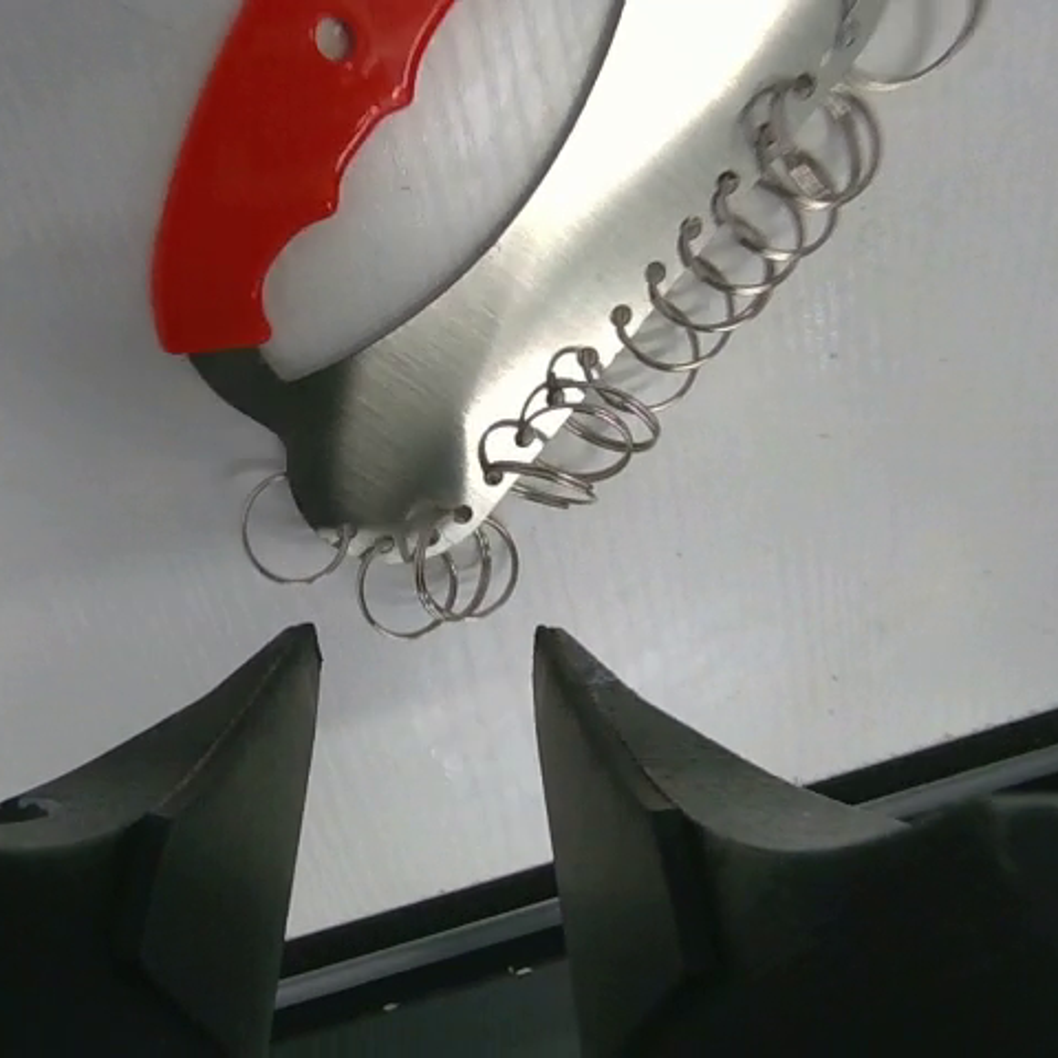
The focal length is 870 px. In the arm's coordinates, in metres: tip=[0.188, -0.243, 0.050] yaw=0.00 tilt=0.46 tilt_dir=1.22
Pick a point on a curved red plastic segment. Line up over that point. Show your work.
Curved red plastic segment: at (283, 115)
Spot straight below the gripper: (394, 547)
Gap right in the image ≈ -0.017 m
Gap up in the image ≈ 0.083 m
Image right, in the arm's axes = (cos(yaw), sin(yaw)) = (cos(0.00), sin(0.00)) = (1.000, 0.000)
Image up, in the arm's axes = (-sin(yaw), cos(yaw)) = (0.000, 1.000)
Move = gap right * image right + gap up * image up = -0.017 * (1.000, 0.000) + 0.083 * (0.000, 1.000) = (-0.017, 0.083) m
Goal = tip + move = (0.188, -0.243) + (-0.017, 0.083) = (0.171, -0.160) m
Distance to move = sqrt((-0.017)^2 + 0.083^2) = 0.085 m
Lined up before moving (within 0.02 m)? 0.085 >= 0.02, so no
